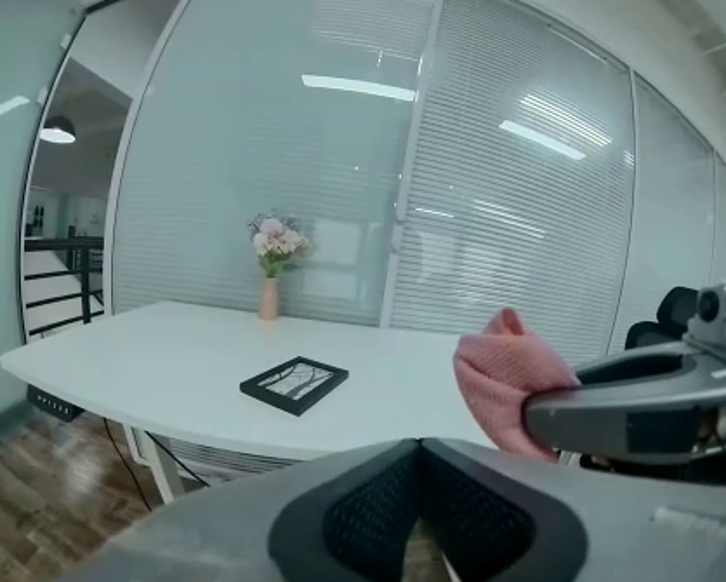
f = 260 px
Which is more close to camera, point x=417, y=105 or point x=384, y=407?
Depth-wise, of point x=417, y=105 and point x=384, y=407, the nearer is point x=384, y=407.
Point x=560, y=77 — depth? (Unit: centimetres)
Point x=560, y=77 has a depth from the camera of 75.5 cm.
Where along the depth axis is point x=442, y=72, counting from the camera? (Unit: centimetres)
The camera is separated from point x=442, y=72 by 77.4 cm.
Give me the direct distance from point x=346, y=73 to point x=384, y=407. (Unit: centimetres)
Taking depth into account, point x=346, y=73 and point x=384, y=407 are 103.5 cm apart.
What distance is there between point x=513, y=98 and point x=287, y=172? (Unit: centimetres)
Point x=513, y=98 and point x=287, y=172 are 88.6 cm apart.
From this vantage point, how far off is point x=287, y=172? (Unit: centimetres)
In camera coordinates, point x=287, y=172 has a depth of 83.4 cm.
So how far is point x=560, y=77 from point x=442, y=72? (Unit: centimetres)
From point x=560, y=77 to point x=442, y=72 it is 56.6 cm.
